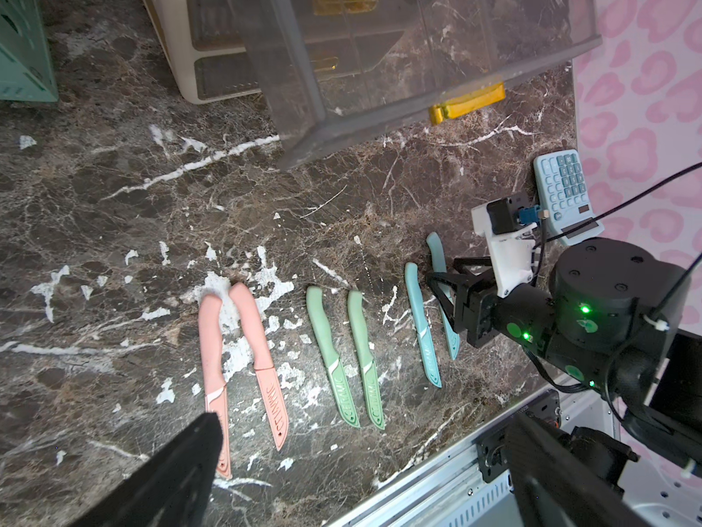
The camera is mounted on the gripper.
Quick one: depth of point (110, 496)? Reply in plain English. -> The camera sees point (110, 496) at a depth of 0.065 m.
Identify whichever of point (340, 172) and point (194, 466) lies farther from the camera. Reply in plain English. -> In terms of distance to the camera, between point (340, 172) and point (194, 466) the larger belongs to point (340, 172).
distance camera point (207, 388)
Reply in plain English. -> From the viewpoint of this photo, point (207, 388) is 0.283 m away.
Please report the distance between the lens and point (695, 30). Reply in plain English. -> Point (695, 30) appears at a camera distance of 0.443 m.
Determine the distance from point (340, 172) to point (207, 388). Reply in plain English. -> The distance separating point (340, 172) and point (207, 388) is roughly 0.246 m.
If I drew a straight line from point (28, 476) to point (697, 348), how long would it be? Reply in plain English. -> A string stretched from point (28, 476) to point (697, 348) would measure 0.528 m.
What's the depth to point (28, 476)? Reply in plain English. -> Point (28, 476) lies at roughly 0.239 m from the camera.
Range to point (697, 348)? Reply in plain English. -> The camera is separated from point (697, 348) by 0.216 m.
